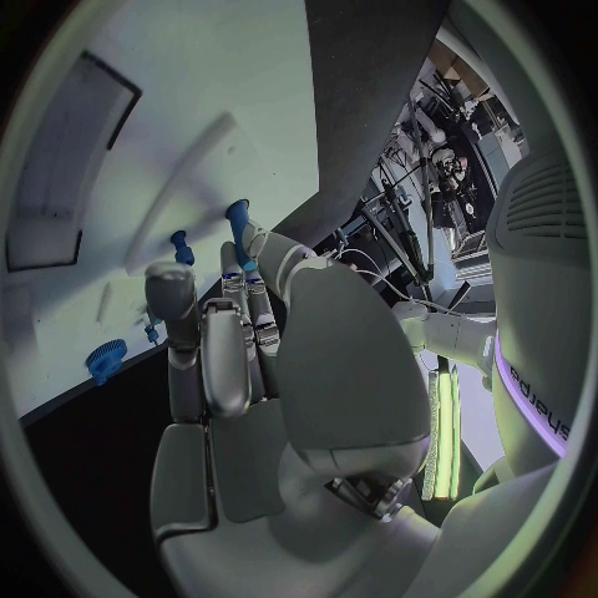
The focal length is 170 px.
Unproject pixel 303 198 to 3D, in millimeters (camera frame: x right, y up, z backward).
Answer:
(12, 104, -205)

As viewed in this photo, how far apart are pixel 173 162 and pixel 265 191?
8.7 centimetres

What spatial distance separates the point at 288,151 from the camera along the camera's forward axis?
112mm

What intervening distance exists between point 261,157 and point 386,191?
2.039ft

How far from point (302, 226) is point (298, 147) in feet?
0.617

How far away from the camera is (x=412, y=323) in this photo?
0.372 meters

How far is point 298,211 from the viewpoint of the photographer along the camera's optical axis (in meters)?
0.232

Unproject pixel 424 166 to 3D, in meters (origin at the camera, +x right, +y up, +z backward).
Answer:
(0.434, 0.353, -0.393)

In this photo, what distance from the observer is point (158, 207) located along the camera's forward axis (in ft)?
0.234

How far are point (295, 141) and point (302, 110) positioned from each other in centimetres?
2.4

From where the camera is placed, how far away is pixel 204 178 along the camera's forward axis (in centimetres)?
7.9

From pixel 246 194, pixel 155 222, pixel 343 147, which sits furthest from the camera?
pixel 343 147

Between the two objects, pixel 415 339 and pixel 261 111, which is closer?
pixel 261 111

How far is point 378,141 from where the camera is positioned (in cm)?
17.6

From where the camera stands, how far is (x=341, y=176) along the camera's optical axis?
217 millimetres

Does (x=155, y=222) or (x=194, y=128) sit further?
(x=155, y=222)

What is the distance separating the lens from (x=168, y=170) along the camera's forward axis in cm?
6.2

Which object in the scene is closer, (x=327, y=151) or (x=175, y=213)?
(x=175, y=213)

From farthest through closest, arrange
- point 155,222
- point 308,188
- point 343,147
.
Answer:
point 308,188, point 343,147, point 155,222

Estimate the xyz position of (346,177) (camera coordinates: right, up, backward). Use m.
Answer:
(0.083, 0.153, -0.231)

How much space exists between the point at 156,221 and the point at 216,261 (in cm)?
10.5

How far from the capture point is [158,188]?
0.065 m

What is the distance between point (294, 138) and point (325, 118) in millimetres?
30
